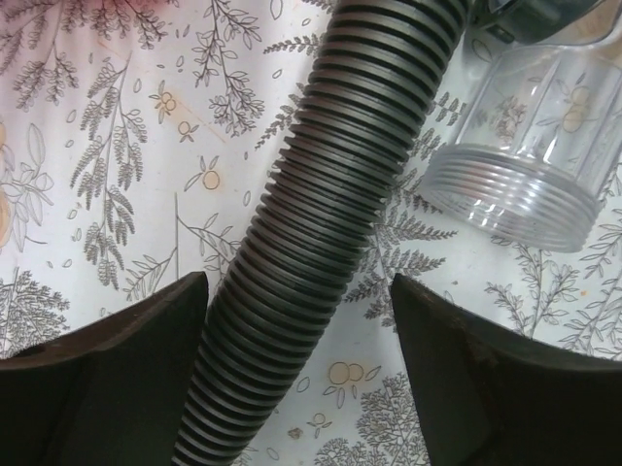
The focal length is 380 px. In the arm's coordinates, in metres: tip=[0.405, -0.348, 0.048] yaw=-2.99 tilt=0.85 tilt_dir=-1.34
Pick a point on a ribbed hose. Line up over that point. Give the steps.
Ribbed hose: at (387, 49)
Where the gripper would land: (299, 282)
Offset right in the image ≈ 0.029 m
Offset up in the image ≈ 0.077 m
Image right, in the arm's axes = (cos(yaw), sin(yaw)) = (cos(-2.99), sin(-2.99)) = (-0.989, -0.151)
Image up, in the arm's axes = (-sin(yaw), cos(yaw)) = (0.151, -0.989)
Move = offset right × image right + offset up × image up = 0.029 × (-0.989, -0.151) + 0.077 × (0.151, -0.989) = (-0.017, -0.081) m
Goal = tip + move = (0.405, -0.348) + (-0.017, -0.081) = (0.388, -0.429) m
Distance to move = √((-0.017)² + (-0.081)²) = 0.083 m
Lined up already (within 0.02 m)? 0.083 ≥ 0.02, so no
